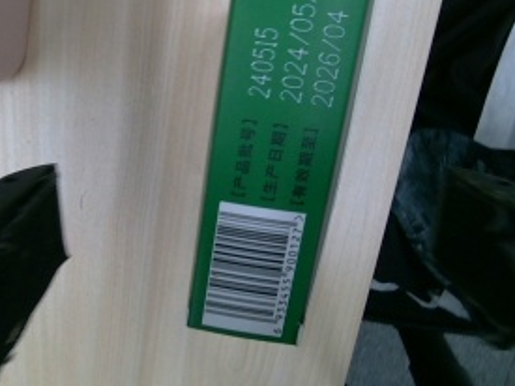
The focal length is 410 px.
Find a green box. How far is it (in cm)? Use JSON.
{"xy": [291, 124], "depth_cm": 8.3}
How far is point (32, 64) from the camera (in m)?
0.22
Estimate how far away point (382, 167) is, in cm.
22.9
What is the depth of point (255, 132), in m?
0.08
